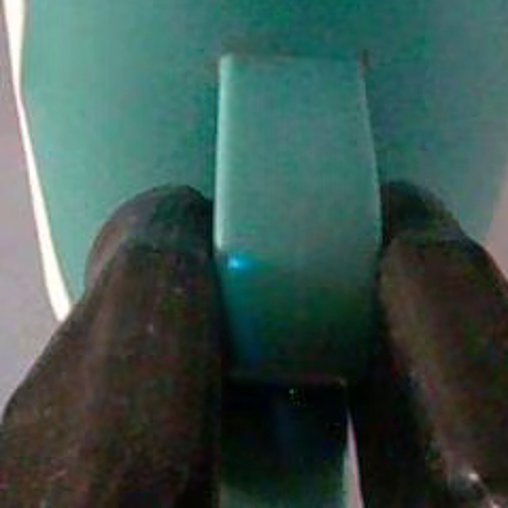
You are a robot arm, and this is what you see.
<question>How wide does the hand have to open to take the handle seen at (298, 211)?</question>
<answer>It measures about 14 millimeters.</answer>
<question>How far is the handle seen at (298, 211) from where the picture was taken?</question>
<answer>I'd estimate 75 millimeters.</answer>
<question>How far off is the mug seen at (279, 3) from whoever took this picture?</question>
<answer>About 88 millimeters.</answer>
